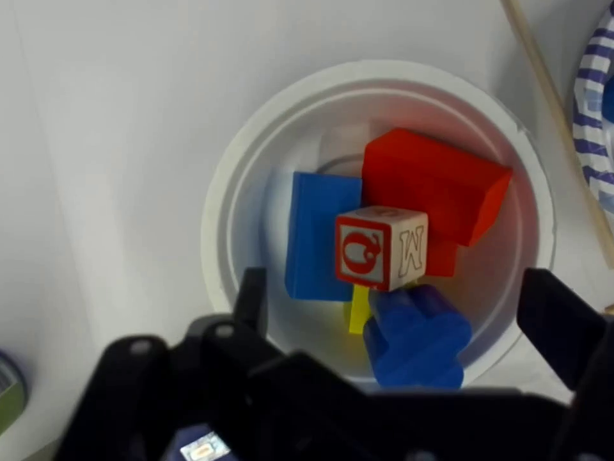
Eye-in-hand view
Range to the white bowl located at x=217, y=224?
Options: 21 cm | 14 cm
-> 21 cm
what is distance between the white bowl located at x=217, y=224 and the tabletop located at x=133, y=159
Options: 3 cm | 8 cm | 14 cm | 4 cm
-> 8 cm
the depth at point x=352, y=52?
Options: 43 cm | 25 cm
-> 25 cm
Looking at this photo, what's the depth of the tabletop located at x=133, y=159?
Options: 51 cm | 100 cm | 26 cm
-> 26 cm
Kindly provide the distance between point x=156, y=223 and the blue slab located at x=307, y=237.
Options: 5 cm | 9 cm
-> 9 cm
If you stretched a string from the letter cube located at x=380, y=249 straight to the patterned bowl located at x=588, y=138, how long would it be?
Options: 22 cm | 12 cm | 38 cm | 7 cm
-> 12 cm
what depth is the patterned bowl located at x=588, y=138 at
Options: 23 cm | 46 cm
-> 23 cm
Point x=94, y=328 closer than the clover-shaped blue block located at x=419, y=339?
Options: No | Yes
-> No
